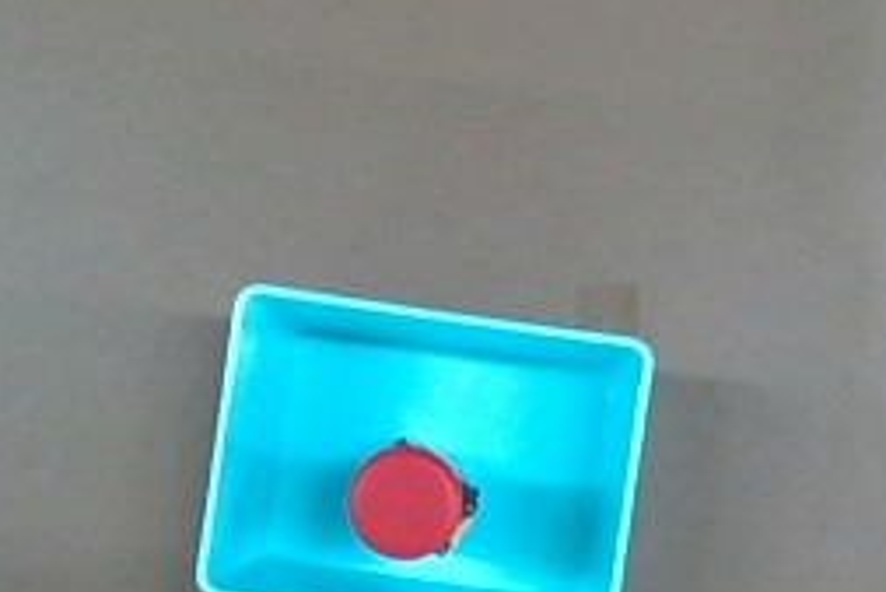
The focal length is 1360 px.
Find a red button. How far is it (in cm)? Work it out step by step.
Location: (397, 502)
Opposite edges: (354, 476), (460, 530)
Apparent span = sqrt((460 - 354)**2 + (530 - 476)**2) = 119 px
Physical span ~ 4.0 cm
Depth = focal length * physical span / apparent span = 1360 * 4.0 / 119 = 45.7 cm
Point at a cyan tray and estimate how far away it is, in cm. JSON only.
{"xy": [583, 523], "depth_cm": 53.5}
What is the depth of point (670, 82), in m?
0.523
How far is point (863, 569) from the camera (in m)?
0.528
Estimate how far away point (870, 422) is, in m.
0.526
